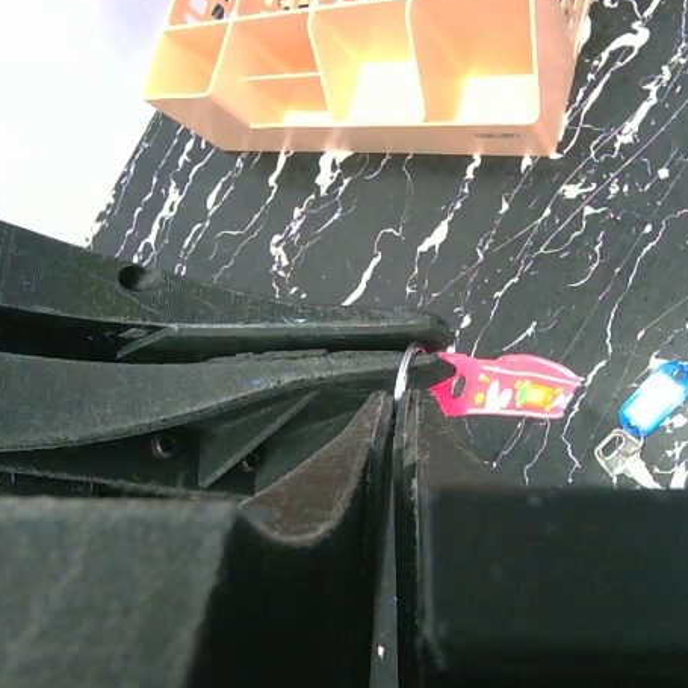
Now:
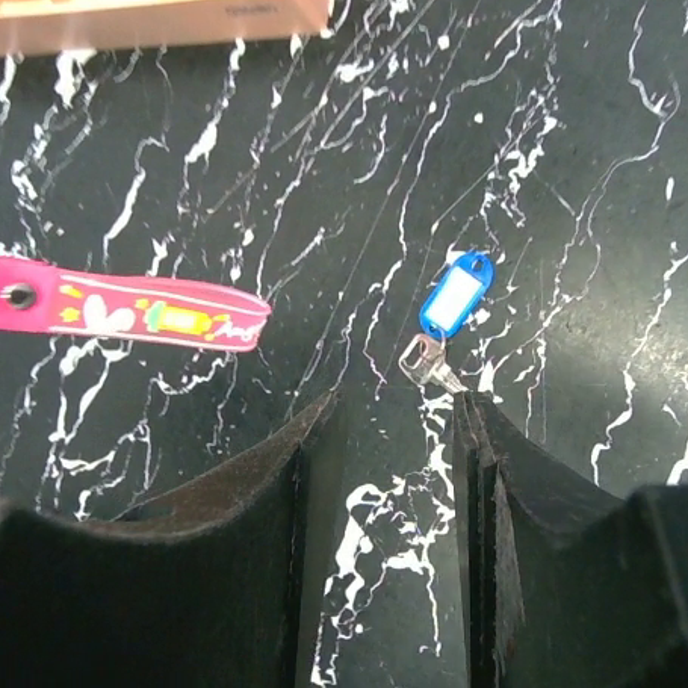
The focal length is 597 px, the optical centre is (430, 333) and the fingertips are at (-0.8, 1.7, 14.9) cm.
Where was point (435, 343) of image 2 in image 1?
[632, 439]
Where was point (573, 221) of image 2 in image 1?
out of view
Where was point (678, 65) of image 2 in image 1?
out of view
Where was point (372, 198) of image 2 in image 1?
[584, 302]
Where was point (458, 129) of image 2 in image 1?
[671, 250]
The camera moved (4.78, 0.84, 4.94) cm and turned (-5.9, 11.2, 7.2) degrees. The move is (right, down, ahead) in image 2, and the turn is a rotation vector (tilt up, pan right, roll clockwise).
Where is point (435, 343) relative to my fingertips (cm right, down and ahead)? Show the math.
In image 1: (632, 439)
Lens distortion: small
With the camera's turn undone = (632, 439) rotated by (5.9, -11.2, -7.2) degrees = (514, 356)
Shift in x = 514 - 435 = 79 px
Pixels from centre = 514 - 430 = 84 px
Depth = (focal length * move right - pixels from centre * move ahead) / shift = (597 * 4.78 - 84 * 4.94) / 79 = (2853.66 - 414.96) / 79 = 2438.7 / 79 = 30.9 cm
Right of the camera = (x - centre x) * depth / focal length = (435 - 430) * 30.9 / 597 = 0.3 cm
Down from the camera = (y - centre y) * depth / focal length = (343 - 333) * 30.9 / 597 = 0.5 cm
Offset = (right, down, depth) - fingertips = (0.3, 0.5, 30.9) - (-0.8, 1.7, 14.9) = (1.1, -1.2, 16.0) cm
Would closing now pinch that exact spot? no
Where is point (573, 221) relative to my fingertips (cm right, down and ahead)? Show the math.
In image 1: out of view, so can't triangulate
Depth ~ 29.2 cm
Right of the camera = (x - centre x) * depth / focal length = (573 - 430) * 29.2 / 597 = 7.0 cm
Down from the camera = (y - centre y) * depth / focal length = (221 - 333) * 29.2 / 597 = -5.5 cm
Offset = (right, down, depth) - fingertips = (7.0, -5.5, 29.2) - (-0.8, 1.7, 14.9) = (7.8, -7.2, 14.3) cm
Would closing now pinch that exact spot? no
